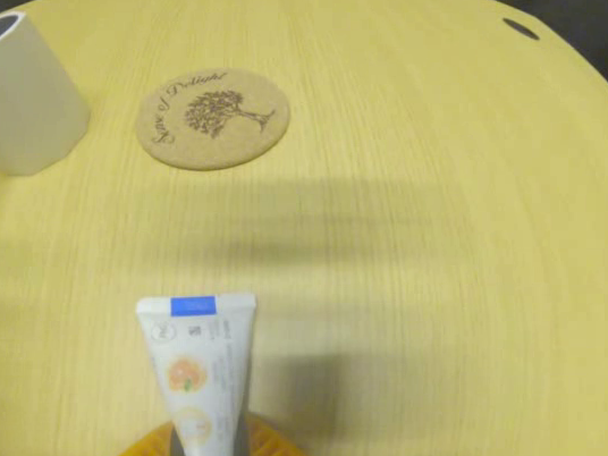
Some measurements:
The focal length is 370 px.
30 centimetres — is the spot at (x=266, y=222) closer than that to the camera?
Yep
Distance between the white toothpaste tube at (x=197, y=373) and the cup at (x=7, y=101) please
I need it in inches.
The actual distance between the white toothpaste tube at (x=197, y=373) and the cup at (x=7, y=101) is close to 7.1 inches.
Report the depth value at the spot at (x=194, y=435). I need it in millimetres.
Measured from the camera, the spot at (x=194, y=435) is 108 millimetres away.
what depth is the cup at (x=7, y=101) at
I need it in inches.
Looking through the camera, the cup at (x=7, y=101) is about 5.2 inches away.
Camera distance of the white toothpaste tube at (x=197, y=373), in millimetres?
The distance between the lens and the white toothpaste tube at (x=197, y=373) is 116 millimetres.
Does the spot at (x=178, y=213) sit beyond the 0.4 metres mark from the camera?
Nope
